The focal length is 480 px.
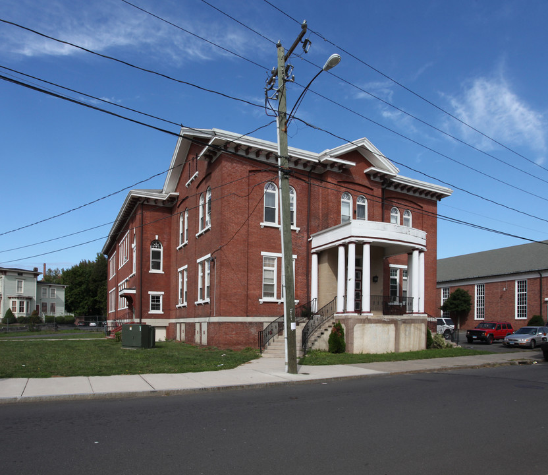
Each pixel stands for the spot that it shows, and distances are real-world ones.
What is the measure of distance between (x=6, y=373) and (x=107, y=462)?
936 cm

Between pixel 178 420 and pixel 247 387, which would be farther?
pixel 247 387

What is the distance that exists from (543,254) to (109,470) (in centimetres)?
4732

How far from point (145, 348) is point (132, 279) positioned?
39.3 ft

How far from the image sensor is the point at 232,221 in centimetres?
2338

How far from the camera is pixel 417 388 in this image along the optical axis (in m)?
12.5

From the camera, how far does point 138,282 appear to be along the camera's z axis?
31.9 m

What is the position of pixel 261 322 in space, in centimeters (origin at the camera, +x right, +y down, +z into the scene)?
(-59, 409, 2333)

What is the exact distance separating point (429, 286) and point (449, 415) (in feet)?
73.0

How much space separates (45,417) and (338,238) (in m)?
15.9

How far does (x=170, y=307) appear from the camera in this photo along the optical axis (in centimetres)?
3259

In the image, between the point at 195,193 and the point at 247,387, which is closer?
the point at 247,387

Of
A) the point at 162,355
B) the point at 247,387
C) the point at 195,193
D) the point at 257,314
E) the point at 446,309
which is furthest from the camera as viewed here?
the point at 446,309

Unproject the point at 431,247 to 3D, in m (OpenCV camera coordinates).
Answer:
(10.19, 0.62, 31.14)

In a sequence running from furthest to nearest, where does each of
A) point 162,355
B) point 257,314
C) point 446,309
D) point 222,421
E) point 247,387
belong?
point 446,309
point 257,314
point 162,355
point 247,387
point 222,421

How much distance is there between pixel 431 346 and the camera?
2394 cm

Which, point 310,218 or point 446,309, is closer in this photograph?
point 310,218

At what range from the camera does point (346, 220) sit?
26641 millimetres

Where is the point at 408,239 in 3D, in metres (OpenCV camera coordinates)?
(6.44, 0.08, 23.05)

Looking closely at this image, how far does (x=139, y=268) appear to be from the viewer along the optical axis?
32.0 m

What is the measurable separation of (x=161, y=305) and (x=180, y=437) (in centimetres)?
2635

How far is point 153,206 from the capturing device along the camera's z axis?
33.1 metres

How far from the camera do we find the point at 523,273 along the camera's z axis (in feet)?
144
